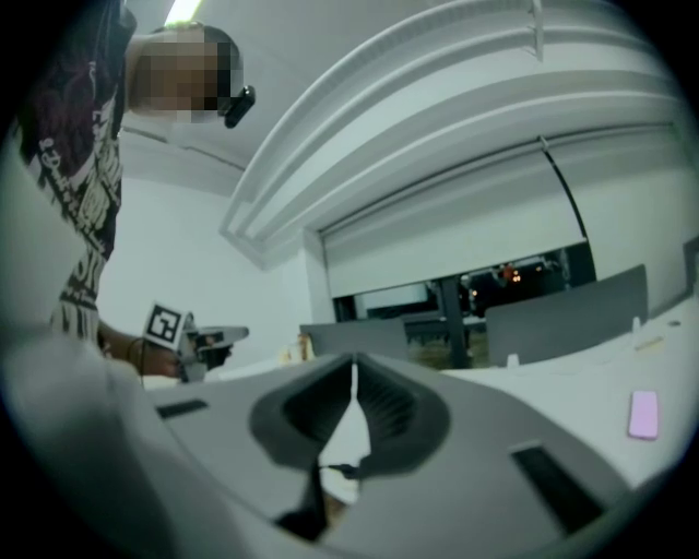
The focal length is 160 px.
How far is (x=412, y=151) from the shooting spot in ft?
2.467

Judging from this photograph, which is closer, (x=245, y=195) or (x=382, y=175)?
(x=382, y=175)

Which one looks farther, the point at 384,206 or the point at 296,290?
the point at 296,290

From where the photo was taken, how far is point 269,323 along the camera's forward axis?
167.0 centimetres

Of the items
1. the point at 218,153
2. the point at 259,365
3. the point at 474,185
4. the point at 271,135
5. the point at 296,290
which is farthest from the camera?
the point at 218,153

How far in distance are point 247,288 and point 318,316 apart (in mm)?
937

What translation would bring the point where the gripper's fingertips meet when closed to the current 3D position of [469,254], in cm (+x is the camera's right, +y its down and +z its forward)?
(62.3, -16.3, 66.3)

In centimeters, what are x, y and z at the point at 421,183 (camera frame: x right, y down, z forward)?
(41.4, -56.2, 89.2)

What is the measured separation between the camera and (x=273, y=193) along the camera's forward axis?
112.4cm

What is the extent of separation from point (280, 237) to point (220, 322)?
1032 mm

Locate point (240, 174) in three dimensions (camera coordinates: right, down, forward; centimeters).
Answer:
(-162.1, -146.1, 187.3)

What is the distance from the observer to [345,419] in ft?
1.388

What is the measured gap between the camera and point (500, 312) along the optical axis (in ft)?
1.534

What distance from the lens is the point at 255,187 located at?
1955 mm

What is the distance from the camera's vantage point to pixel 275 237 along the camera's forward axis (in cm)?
165.3

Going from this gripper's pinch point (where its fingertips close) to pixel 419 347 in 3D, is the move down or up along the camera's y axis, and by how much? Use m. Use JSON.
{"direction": "down", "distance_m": 0.437}

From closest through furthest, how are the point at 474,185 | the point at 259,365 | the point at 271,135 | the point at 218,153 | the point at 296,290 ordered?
the point at 271,135, the point at 474,185, the point at 259,365, the point at 296,290, the point at 218,153

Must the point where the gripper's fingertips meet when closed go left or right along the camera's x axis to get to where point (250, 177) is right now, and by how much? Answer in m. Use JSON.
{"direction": "left", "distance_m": 0.685}

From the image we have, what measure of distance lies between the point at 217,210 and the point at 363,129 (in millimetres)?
1725

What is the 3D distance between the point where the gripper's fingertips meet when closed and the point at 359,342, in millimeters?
795

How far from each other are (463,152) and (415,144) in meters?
0.269

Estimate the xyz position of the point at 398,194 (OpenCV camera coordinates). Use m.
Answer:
(0.291, -0.527, 0.991)

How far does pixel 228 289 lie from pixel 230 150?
2.031 m

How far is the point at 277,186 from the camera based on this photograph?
3.470ft

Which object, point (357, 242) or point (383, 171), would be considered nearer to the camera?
point (383, 171)

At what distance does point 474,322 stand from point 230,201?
1925mm

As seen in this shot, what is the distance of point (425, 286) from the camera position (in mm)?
1021
